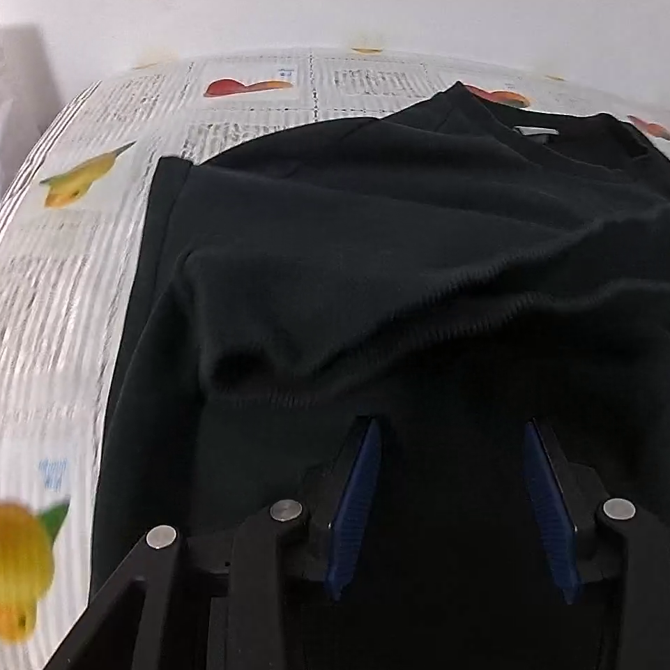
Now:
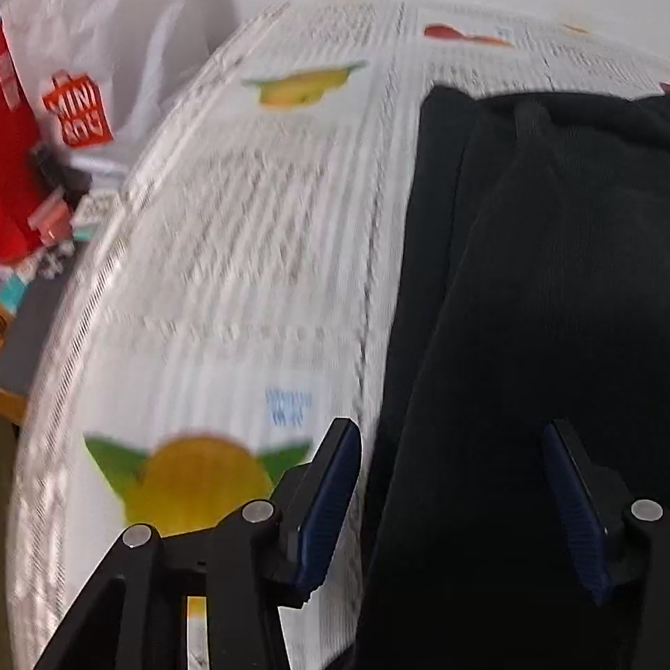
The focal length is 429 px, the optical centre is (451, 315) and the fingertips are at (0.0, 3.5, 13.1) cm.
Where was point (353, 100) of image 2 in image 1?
[116, 184]
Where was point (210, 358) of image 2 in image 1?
[7, 440]
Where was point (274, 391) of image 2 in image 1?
[44, 462]
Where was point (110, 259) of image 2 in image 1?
out of view
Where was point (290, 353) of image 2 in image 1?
[52, 429]
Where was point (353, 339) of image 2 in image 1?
[90, 411]
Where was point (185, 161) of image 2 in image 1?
out of view
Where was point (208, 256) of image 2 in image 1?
[5, 353]
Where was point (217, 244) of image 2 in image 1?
[10, 341]
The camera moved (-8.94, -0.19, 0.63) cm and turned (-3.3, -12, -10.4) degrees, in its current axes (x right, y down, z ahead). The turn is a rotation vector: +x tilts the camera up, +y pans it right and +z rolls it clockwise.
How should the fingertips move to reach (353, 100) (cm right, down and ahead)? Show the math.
In image 1: (116, 184)
Lens distortion: too large to triangulate
Estimated depth ≈ 23.4 cm
Right of the camera ≈ -6.0 cm
Down from the camera ≈ -13.1 cm
From the fingertips = (right, down, depth) - fingertips = (-6.0, -13.1, 23.4) - (0.0, 3.5, 13.1) = (-6.0, -16.6, 10.3) cm
Is that point where the fingertips would close? no
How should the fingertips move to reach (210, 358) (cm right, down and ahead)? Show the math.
In image 1: (7, 440)
Lens distortion: too large to triangulate
Estimated depth ≈ 13.7 cm
Right of the camera ≈ -8.7 cm
Down from the camera ≈ 1.6 cm
From the fingertips = (right, down, depth) - fingertips = (-8.7, 1.6, 13.7) - (0.0, 3.5, 13.1) = (-8.7, -1.9, 0.6) cm
Is that point where the fingertips would close? no
